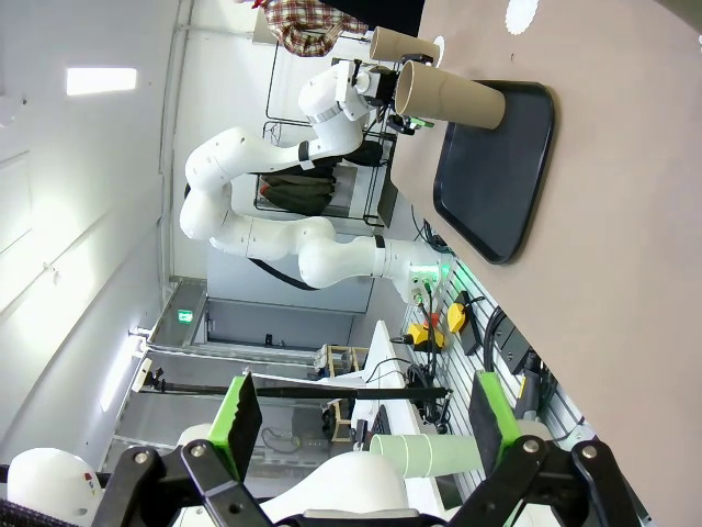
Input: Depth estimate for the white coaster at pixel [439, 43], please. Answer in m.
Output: around 0.834 meters
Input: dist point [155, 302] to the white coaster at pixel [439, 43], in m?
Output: around 4.176 meters
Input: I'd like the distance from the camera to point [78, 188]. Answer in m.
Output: around 2.166 meters
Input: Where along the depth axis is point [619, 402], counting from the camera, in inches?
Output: around 11.7 inches
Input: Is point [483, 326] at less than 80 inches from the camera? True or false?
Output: true
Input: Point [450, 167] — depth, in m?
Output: around 0.740 meters
